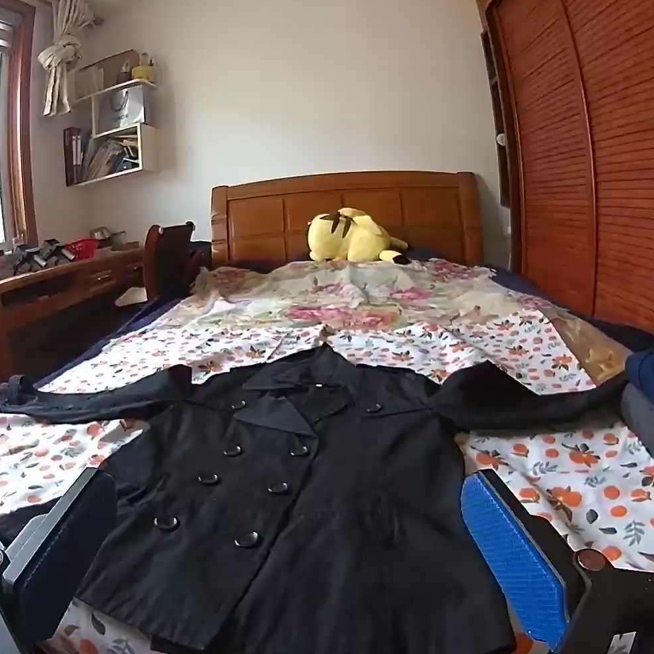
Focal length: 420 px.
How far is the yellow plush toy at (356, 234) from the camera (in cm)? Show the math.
Real size: about 41.4 cm
Endpoints: (307, 233), (390, 236)
Size in the image = sqrt((390 - 307)^2 + (236 - 233)^2) = 83 px
Depth = focal length * real size / size in the image = 420 * 41.4 / 83 = 209.5 cm
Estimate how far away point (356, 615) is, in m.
0.223
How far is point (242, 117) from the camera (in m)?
2.109
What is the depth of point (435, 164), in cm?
200.0
